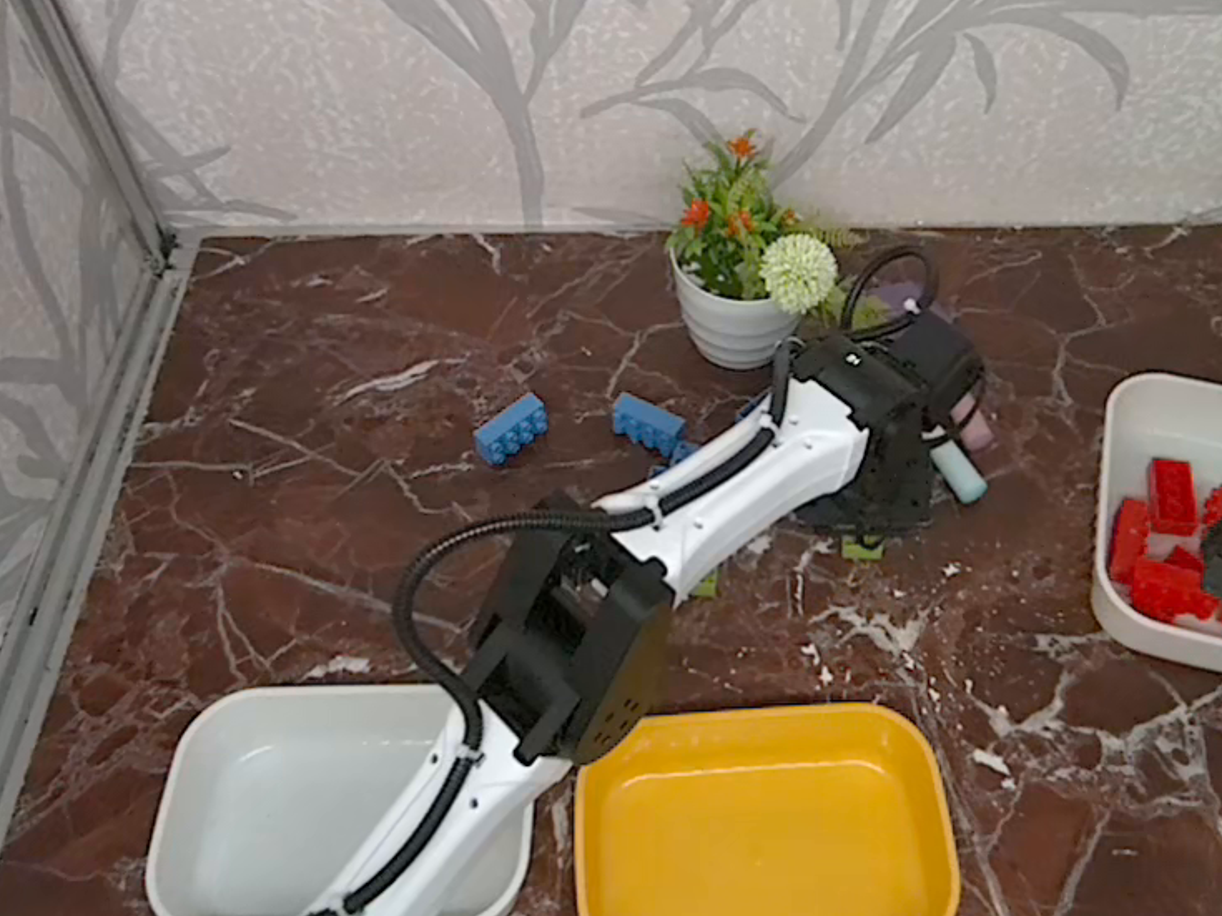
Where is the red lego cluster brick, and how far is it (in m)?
(1133, 517), 1.035 m
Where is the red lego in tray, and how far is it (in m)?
(1171, 504), 1.004 m
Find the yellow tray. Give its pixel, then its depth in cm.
(752, 837), 84.6 cm
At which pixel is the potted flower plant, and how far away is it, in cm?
(740, 256), 102.0 cm
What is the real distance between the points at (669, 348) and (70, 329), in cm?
55.3
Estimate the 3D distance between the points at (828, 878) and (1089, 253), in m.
0.669
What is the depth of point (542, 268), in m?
1.214
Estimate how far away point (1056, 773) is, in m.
0.891
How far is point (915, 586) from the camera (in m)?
0.987
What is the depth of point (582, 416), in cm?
109.0
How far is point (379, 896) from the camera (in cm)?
64.6
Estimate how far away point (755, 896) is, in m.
0.834
